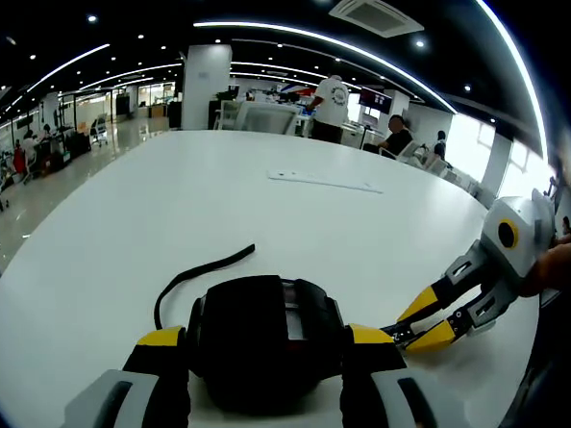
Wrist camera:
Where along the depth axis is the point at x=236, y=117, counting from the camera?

98.1 centimetres.

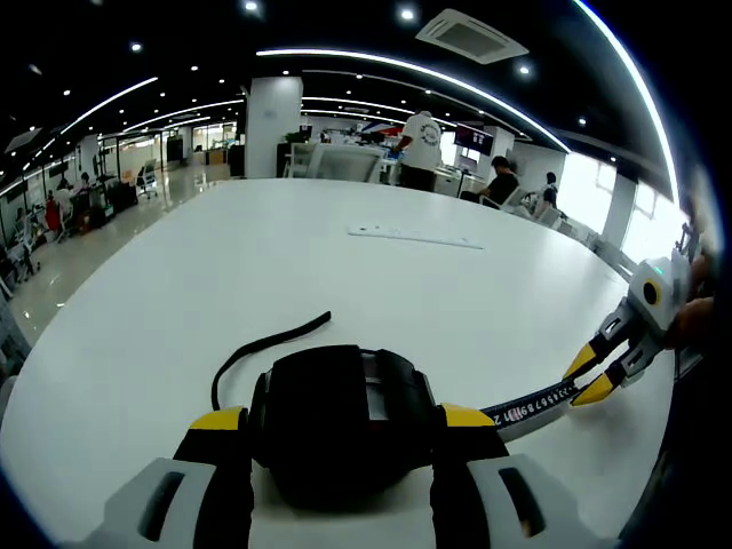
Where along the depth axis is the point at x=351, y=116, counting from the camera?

530.1 centimetres.

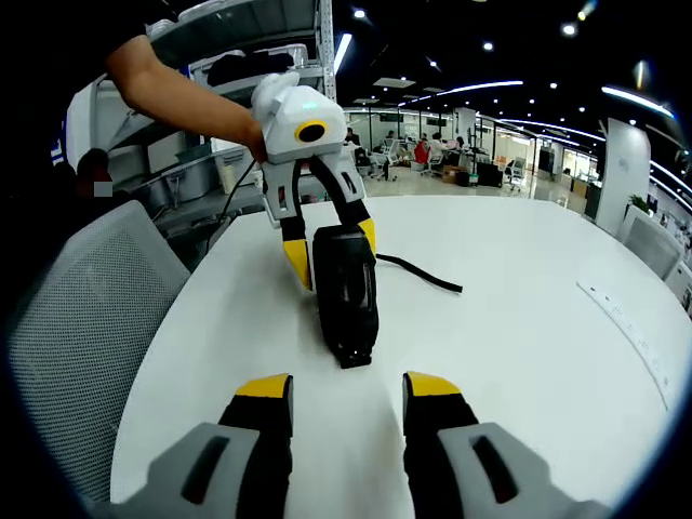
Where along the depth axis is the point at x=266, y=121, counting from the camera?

16.5 centimetres.

